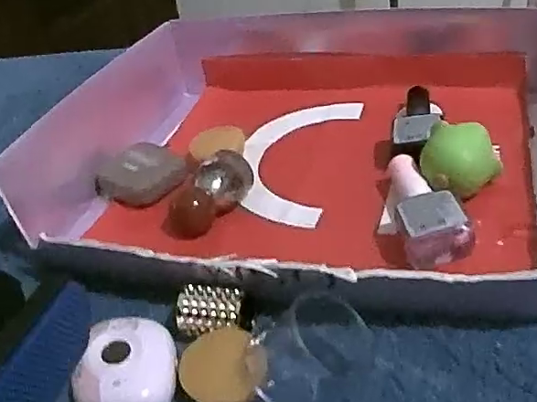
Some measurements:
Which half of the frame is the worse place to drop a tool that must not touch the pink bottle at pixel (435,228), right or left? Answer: right
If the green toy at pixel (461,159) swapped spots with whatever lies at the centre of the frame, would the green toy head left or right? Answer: left
